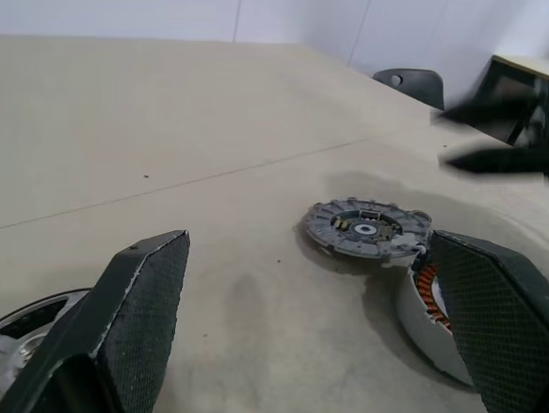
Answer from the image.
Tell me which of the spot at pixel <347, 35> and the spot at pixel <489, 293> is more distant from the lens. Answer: spot at pixel <347, 35>
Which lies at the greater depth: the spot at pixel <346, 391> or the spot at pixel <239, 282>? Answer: spot at pixel <239, 282>
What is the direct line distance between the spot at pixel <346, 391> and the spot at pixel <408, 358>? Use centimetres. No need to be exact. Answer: 4
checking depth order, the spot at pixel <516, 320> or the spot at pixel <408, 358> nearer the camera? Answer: spot at pixel <516, 320>
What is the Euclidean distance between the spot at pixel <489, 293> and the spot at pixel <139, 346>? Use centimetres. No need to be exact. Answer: 7
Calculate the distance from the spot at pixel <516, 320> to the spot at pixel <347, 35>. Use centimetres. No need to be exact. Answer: 91
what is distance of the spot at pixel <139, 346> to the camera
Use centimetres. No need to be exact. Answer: 7
